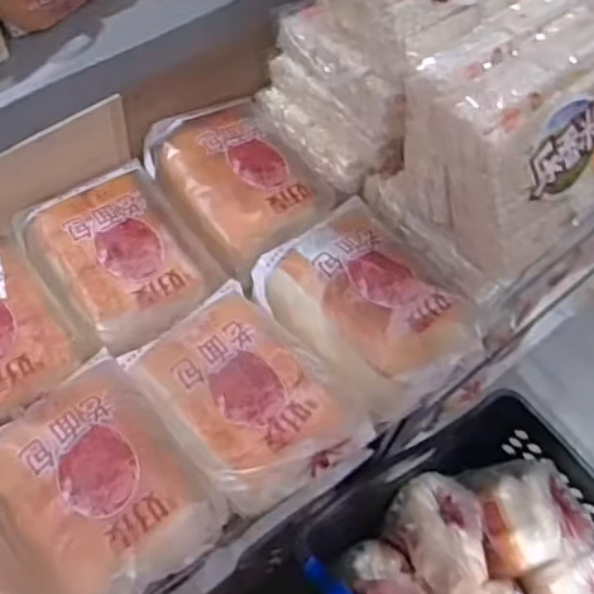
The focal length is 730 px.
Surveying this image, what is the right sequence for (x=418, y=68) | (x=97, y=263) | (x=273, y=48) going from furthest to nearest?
(x=273, y=48), (x=97, y=263), (x=418, y=68)

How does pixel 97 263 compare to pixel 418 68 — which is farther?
pixel 97 263

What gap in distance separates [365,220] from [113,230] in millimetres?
270

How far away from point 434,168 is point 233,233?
0.219 meters

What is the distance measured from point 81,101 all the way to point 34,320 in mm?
219

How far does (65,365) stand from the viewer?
26.65 inches

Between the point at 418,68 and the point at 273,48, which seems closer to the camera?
the point at 418,68

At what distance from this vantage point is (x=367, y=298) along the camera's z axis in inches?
28.31

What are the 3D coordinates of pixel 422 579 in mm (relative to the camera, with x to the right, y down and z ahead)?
(172, 391, 1124)

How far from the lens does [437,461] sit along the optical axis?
1332 mm

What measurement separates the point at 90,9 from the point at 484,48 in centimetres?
39.8

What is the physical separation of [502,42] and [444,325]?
0.879 feet

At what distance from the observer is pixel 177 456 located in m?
0.645

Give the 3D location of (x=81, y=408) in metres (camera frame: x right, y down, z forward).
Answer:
(-0.190, 0.095, 0.642)

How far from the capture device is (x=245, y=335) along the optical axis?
70.5 centimetres

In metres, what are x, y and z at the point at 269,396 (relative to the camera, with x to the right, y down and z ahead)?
(-0.027, 0.086, 0.683)

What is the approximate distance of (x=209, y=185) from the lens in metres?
0.784

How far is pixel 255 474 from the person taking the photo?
0.648 metres

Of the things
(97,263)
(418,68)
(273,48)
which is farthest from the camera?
(273,48)

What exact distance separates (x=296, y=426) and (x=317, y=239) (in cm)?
18.9

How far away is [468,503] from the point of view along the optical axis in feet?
3.644

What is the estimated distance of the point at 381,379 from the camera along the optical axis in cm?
72.4
